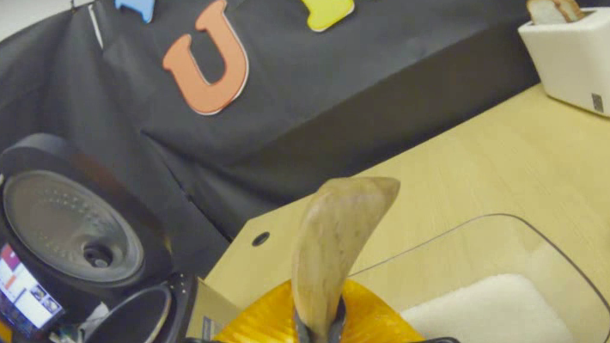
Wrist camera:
**The surface at (354, 128) and the surface at (532, 106): distance?
(1) 348.5cm
(2) 41.6cm
(3) 171.7cm
(4) 84.5cm**
2

**The surface at (401, 143) and the surface at (216, 143): distance?
(1) 14.3cm
(2) 27.9cm
(3) 106.9cm
(4) 54.6cm**
4

**The surface at (237, 132) and the surface at (389, 138): distance?
(1) 42.8cm
(2) 83.4cm**
1

**What's the depth of the surface at (216, 143) in this frame?
(1) 85.2cm
(2) 39.7cm**
1

**What's the distance to the surface at (354, 128) from the camera position?
(1) 66.5cm
(2) 36.7cm**
1

**For this image, determine the depth of the surface at (237, 132).
(1) 378.4cm
(2) 134.6cm
(3) 80.3cm
(4) 225.7cm**
3

**What's the z-distance of the surface at (541, 59) from the camera?
(1) 69.0cm
(2) 34.5cm**
2

**does the surface at (532, 106) sit further than 20cm away from the lens
(1) No
(2) Yes**
2

